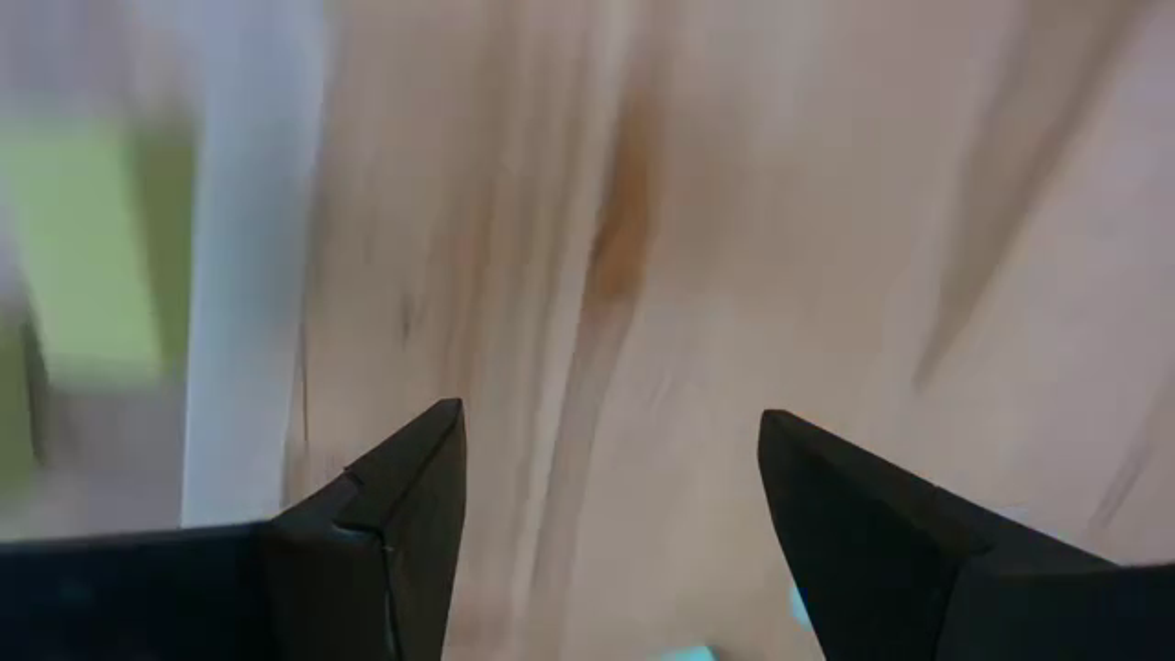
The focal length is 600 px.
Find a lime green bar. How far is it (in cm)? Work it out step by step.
Location: (96, 182)
Endpoints: (96, 122), (96, 380)
Apparent span = 380 - 122 = 258 px
True span ~ 6.4 cm
Distance = focal length * true span / apparent span = 600 * 6.4 / 258 = 14.9 cm
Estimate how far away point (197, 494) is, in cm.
20.3
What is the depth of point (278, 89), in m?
0.161
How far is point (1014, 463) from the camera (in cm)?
19.0
